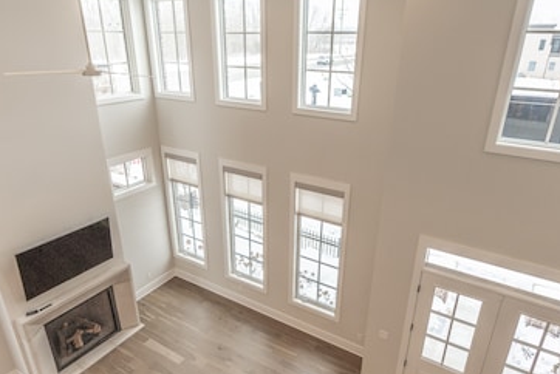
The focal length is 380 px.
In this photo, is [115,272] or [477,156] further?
[115,272]

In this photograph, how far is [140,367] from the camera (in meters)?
5.29

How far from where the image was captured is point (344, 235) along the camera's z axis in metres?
5.09

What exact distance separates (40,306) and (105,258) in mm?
1004

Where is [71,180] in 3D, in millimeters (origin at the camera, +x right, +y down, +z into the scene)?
(-2682, -84, 4986)

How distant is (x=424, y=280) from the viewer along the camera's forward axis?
4036 millimetres

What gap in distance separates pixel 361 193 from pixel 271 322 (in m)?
2.76

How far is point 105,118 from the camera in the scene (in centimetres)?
564

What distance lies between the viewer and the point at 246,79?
537 centimetres

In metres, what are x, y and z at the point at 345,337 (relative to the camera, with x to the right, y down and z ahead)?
(0.97, 2.21, 5.57)

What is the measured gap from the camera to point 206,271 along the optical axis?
22.5ft

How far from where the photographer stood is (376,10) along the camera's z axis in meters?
4.13

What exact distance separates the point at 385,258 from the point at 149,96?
4.43 m

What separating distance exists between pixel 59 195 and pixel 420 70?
4.44 m

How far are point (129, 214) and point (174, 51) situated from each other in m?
2.67

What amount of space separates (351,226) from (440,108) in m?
2.01

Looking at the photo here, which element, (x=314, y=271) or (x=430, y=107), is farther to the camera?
(x=314, y=271)

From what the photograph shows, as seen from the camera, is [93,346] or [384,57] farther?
[93,346]

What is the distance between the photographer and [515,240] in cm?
343

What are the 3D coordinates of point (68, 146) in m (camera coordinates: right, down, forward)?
(-2.66, -0.51, 4.88)

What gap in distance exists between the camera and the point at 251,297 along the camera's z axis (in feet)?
21.1

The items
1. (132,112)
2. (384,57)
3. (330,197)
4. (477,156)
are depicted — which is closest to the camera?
(477,156)

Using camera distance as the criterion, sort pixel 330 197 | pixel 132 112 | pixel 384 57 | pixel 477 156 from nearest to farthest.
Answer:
1. pixel 477 156
2. pixel 384 57
3. pixel 330 197
4. pixel 132 112
